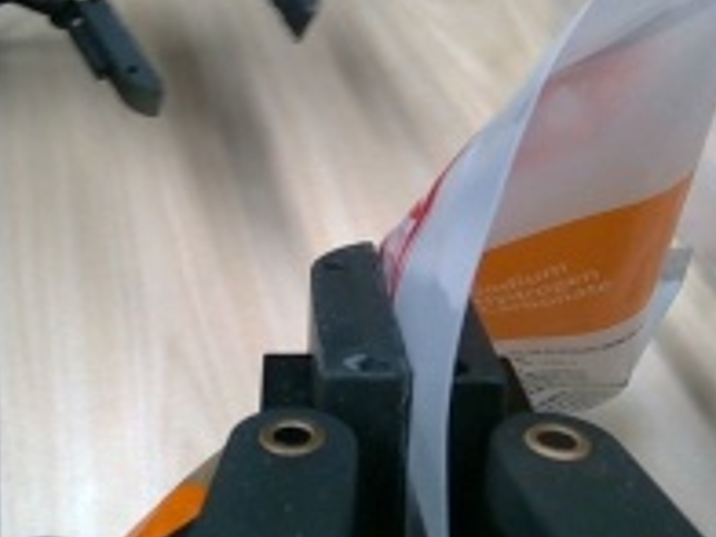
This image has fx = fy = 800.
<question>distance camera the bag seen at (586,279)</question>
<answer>approx. 144 millimetres</answer>
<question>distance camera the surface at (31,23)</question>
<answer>approx. 442 millimetres</answer>
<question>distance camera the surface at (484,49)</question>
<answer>approx. 375 millimetres</answer>
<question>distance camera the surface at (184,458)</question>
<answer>approx. 267 millimetres</answer>
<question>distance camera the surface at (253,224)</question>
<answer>approx. 327 millimetres</answer>
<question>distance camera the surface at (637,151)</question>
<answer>approx. 109 millimetres</answer>
